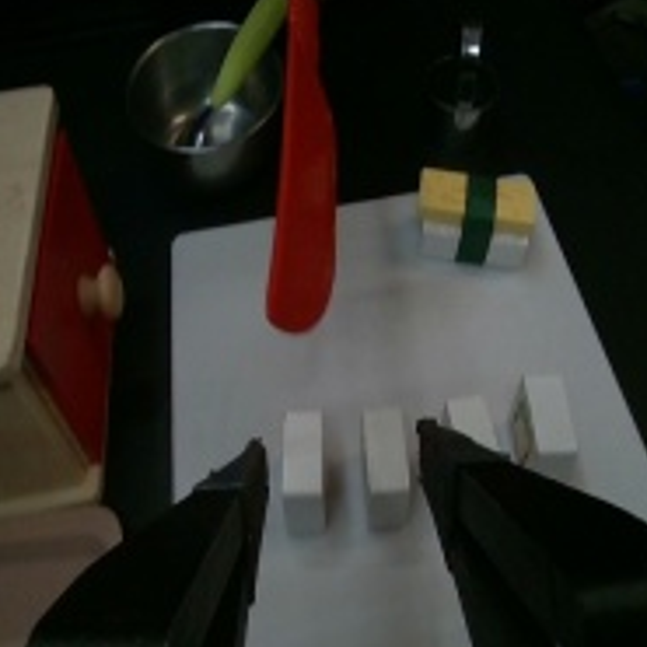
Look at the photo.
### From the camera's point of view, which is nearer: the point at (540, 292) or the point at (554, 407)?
The point at (554, 407).

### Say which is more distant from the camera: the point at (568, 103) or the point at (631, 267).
The point at (568, 103).

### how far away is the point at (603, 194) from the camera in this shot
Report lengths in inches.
16.5 inches.

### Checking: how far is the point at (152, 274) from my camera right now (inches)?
15.5 inches.

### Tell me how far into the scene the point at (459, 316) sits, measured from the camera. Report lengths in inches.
14.4 inches.

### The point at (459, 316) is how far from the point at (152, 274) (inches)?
8.5 inches.

